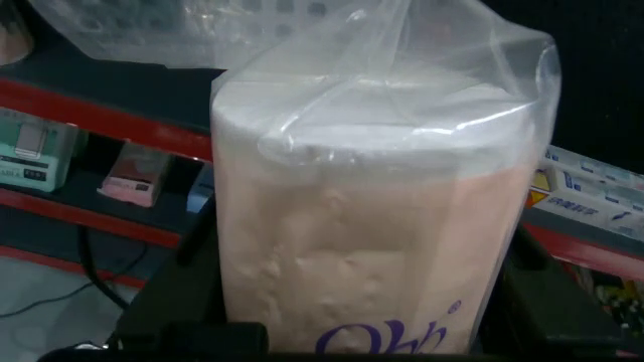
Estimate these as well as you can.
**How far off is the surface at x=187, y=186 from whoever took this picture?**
82.0 centimeters

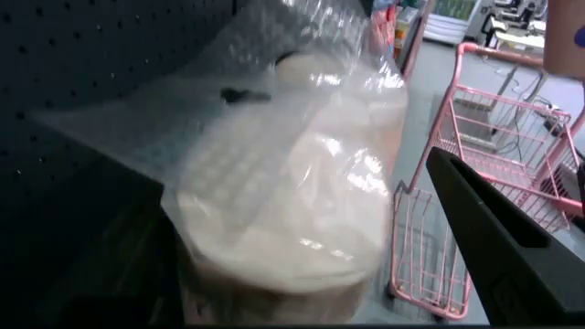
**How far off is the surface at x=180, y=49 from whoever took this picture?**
40.4 centimeters

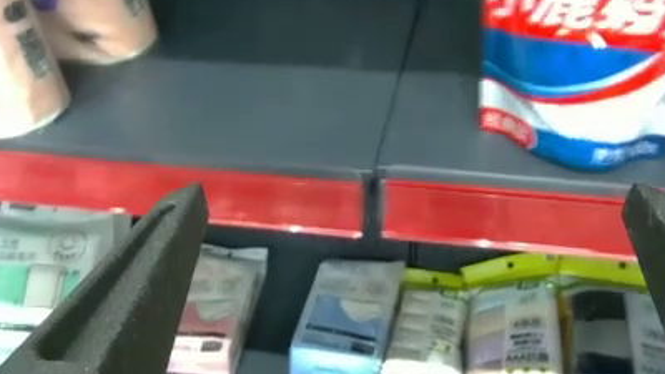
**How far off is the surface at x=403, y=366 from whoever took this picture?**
66.0 centimeters

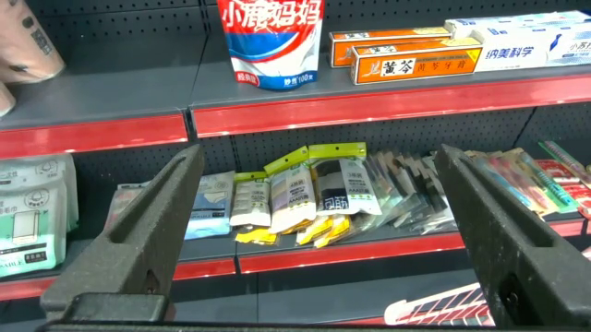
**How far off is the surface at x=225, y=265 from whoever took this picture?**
71.9 centimeters

